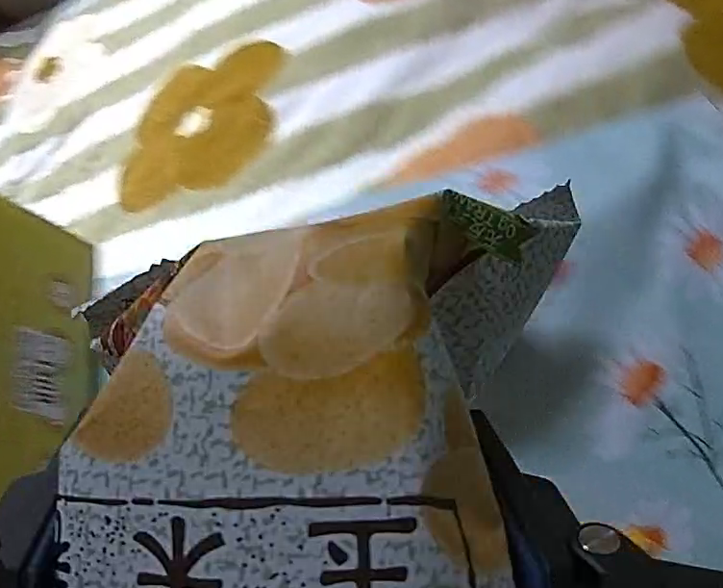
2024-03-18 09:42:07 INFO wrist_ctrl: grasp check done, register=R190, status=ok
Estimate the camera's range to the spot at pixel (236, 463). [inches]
approximately 3.2 in
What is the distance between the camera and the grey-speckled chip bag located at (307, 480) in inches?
approximately 3.1 in
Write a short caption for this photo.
Gripper holding a snack bag over floral fabric
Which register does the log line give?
The log line gives register R190.
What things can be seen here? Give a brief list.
Snack bag, black gripper fingers, patterned fabric, yellow-green object
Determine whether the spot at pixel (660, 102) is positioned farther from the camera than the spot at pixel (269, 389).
yes
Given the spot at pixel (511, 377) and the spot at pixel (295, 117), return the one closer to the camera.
the spot at pixel (511, 377)
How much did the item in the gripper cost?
Can't tell from the photo
